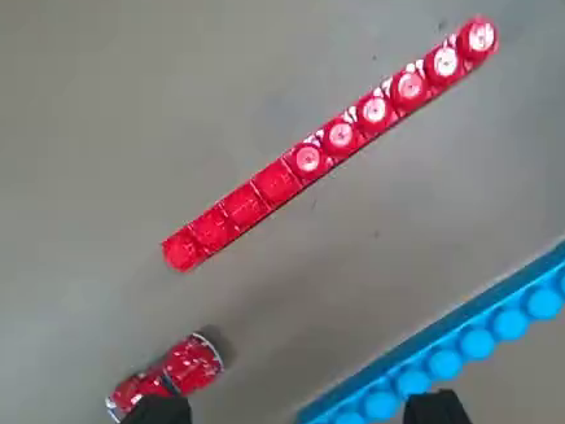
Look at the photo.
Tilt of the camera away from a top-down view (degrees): 8
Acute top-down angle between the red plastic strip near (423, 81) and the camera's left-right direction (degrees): 36
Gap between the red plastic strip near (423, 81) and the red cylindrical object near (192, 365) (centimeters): 6.9
